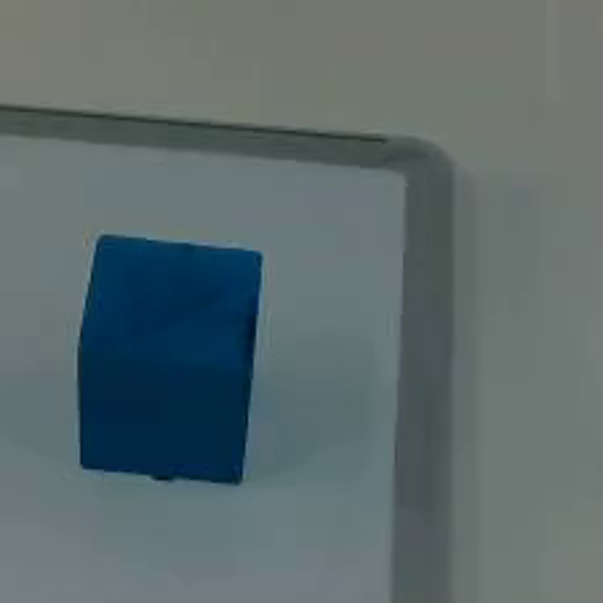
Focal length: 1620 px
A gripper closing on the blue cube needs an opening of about 4.8 cm.
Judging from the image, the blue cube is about 6.9 cm long.
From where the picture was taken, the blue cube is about 44.3 cm away.
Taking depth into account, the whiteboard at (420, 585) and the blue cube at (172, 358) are 9.6 cm apart.
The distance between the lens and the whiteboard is 45.9 cm.
